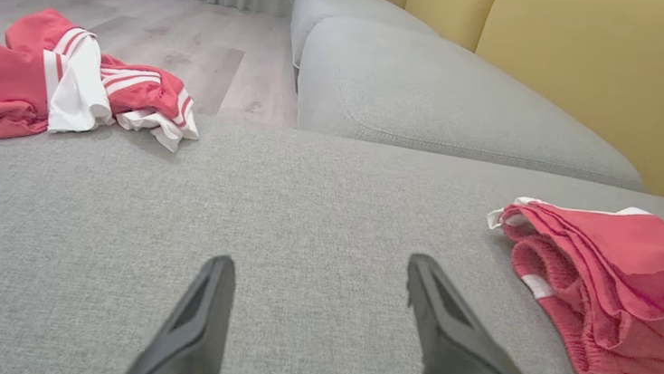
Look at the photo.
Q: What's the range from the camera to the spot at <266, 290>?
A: 238 millimeters
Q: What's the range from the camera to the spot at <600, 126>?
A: 962 millimeters
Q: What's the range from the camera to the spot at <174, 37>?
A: 2302 millimeters
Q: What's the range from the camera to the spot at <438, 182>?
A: 409 millimeters
